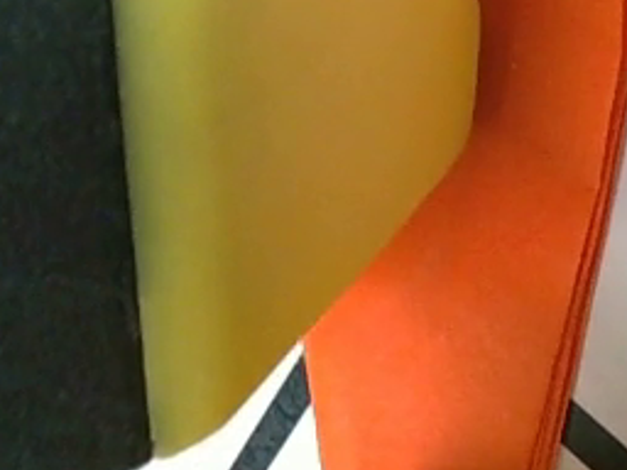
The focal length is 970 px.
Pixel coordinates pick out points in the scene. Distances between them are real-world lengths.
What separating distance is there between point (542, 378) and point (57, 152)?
0.174 feet

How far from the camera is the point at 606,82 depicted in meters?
0.080

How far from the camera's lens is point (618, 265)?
0.271 ft

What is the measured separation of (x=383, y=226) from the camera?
7.1 cm

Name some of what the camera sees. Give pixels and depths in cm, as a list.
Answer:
- layered paper strip [456,282]: 9.0 cm

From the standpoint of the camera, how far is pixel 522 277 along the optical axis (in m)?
0.087

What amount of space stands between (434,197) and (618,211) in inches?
0.67

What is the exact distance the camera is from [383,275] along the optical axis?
9.4 centimetres

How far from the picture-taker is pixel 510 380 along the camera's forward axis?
88mm

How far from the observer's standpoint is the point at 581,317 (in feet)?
0.277

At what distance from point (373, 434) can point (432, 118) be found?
3.8 cm

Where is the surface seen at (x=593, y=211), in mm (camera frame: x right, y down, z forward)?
(25, -2, 83)

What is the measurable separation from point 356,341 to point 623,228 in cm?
2.9

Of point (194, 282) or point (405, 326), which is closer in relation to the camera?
point (194, 282)

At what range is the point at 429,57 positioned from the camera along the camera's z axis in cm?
7.0

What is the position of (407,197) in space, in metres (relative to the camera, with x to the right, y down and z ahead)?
(0.007, -0.003, 0.074)

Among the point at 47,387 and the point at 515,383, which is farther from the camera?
the point at 515,383
